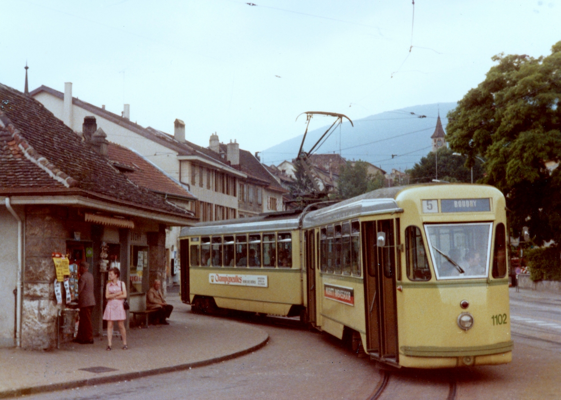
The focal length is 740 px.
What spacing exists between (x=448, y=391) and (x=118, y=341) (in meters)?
8.21

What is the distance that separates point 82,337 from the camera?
15.1m

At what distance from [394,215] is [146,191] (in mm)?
10339

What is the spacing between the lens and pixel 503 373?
36.7 feet

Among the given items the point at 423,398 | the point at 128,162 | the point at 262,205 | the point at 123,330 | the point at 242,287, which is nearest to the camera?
the point at 423,398

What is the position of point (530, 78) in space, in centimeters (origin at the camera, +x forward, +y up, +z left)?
(3447, 565, -1166)

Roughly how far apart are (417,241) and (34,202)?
7.01 m

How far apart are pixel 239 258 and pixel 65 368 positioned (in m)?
10.3

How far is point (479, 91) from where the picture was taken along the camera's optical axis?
1491 inches

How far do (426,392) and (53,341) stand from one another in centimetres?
742

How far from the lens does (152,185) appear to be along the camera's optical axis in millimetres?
43625

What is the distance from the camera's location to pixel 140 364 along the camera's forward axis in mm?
12273

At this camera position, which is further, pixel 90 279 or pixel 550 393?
pixel 90 279

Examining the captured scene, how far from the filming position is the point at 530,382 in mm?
10273

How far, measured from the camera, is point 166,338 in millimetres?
16484

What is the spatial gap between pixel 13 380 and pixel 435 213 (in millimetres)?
6407

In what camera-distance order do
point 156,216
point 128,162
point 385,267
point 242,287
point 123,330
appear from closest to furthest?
point 385,267, point 123,330, point 156,216, point 242,287, point 128,162

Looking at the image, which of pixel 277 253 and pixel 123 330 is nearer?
pixel 123 330

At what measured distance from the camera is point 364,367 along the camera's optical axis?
12242 mm

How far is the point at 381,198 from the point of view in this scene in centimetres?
1132

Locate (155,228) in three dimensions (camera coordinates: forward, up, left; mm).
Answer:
(20125, -764, 3407)

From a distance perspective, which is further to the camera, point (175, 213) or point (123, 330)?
point (175, 213)

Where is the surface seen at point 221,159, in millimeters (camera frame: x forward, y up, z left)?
(66938, 3686, 5359)
